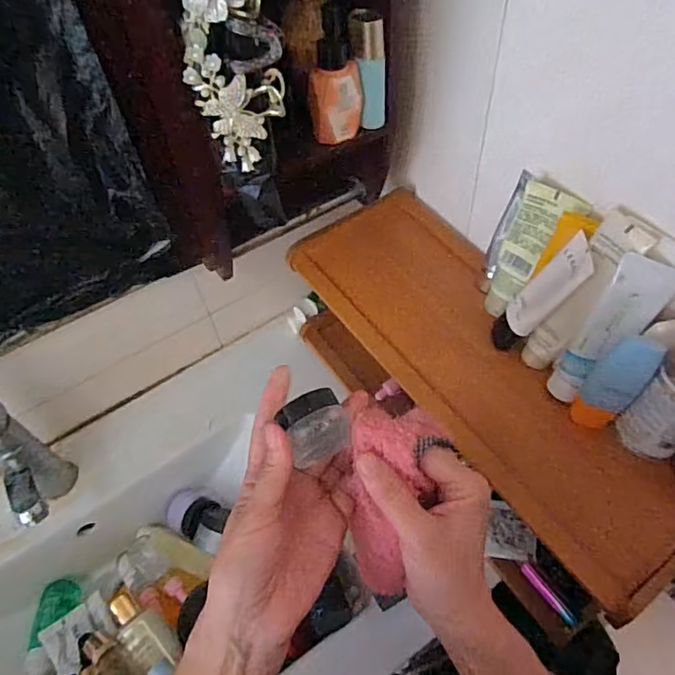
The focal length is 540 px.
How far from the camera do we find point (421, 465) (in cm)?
32.4

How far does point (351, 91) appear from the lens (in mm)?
500

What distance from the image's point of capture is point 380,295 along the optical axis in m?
0.61

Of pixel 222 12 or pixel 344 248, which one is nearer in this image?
pixel 222 12

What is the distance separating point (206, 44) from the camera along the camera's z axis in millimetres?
364

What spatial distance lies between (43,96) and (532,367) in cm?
49.6

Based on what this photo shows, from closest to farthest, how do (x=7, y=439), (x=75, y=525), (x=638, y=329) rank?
(x=638, y=329)
(x=7, y=439)
(x=75, y=525)

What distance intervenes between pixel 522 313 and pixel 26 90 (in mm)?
466

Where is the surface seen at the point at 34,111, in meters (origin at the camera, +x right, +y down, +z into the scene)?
(-0.248, -0.185, 0.447)

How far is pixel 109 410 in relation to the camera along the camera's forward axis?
71.8cm

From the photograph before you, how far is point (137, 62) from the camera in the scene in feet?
1.47

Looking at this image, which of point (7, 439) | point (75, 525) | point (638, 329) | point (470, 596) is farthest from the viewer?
point (75, 525)

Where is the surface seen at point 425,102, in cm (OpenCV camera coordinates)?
(9.8, -25.8, 58.6)

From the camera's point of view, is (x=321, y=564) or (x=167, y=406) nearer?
(x=321, y=564)

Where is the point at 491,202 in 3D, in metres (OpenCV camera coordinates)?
(0.166, -0.146, 0.573)

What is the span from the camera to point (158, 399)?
742mm

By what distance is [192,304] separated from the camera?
0.69m

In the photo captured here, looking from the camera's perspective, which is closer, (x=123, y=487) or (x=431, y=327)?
(x=431, y=327)

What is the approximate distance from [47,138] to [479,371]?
1.467ft

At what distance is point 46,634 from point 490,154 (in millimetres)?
721

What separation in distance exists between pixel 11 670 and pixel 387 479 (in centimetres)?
56.2

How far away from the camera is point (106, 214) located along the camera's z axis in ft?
1.76

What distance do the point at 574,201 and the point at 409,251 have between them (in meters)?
0.21
